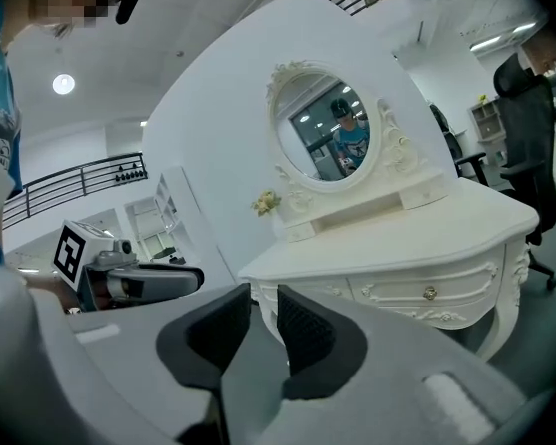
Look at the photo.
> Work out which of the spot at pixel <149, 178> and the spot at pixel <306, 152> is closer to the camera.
spot at pixel <306, 152>
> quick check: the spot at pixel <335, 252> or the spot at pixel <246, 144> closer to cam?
spot at pixel <335, 252>
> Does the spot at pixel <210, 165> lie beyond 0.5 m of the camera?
yes
